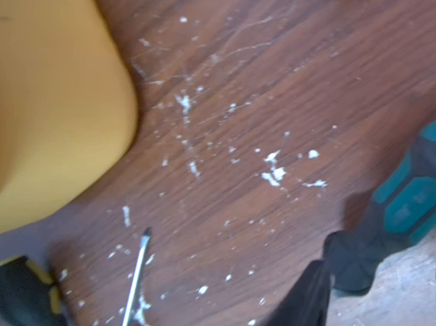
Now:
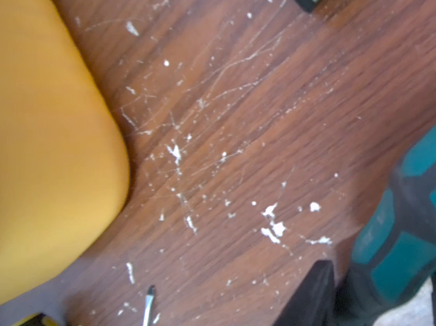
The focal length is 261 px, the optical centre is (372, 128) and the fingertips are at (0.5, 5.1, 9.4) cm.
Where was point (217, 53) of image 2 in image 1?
[234, 14]
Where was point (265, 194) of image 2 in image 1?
[269, 142]
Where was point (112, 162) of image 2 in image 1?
[124, 105]
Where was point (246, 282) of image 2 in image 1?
[243, 222]
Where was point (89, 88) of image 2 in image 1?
[107, 35]
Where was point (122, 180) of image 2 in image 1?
[129, 125]
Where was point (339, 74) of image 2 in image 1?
[344, 41]
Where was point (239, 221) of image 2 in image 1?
[242, 167]
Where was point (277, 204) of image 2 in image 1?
[279, 151]
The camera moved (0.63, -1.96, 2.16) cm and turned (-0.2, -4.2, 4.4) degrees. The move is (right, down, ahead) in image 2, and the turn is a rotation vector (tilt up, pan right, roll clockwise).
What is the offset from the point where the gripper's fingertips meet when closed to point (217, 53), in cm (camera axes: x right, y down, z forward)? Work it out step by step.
In image 1: (234, 14)
Lens distortion: small
With the camera's turn undone = (234, 14) rotated by (0.2, 4.2, -4.4) degrees = (249, 27)
Parallax in x = 249 − 217 = 32 px
Pixels from centre = 249 − 372 = -123 px
Depth = (focal length × move right − pixels from centre × move ahead) ÷ parallax = (261 × 0.63 − (-123) × 2.16) ÷ 32 = (164.43 − (-265.68)) ÷ 32 = 430.11 ÷ 32 = 13.4 cm
Right of the camera ≈ -8.0 cm
Down from the camera ≈ -3.6 cm
Offset = (right, down, depth) − fingertips = (-8.0, -3.6, 13.4) − (0.5, 5.1, 9.4) = (-8.5, -8.7, 4.0) cm
Between the fingers? no
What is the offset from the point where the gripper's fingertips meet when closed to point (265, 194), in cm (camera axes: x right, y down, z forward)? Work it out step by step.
In image 1: (269, 142)
Lens distortion: small
With the camera's turn undone = (269, 142) rotated by (0.2, 4.2, -4.4) degrees = (292, 148)
Parallax in y = 148 − 194 = -46 px
Pixels from centre = 148 − 128 = 20 px
Depth = (focal length × move down − pixels from centre × move ahead) ÷ parallax = (261 × (-1.96) − 20 × 2.16) ÷ (-46) = (-511.56 − 43.2) ÷ (-46) = -554.76 ÷ (-46) = 12.1 cm
Right of the camera ≈ -5.0 cm
Down from the camera ≈ 2.9 cm
Offset = (right, down, depth) − fingertips = (-5.0, 2.9, 12.1) − (0.5, 5.1, 9.4) = (-5.5, -2.2, 2.7) cm
Between the fingers? no
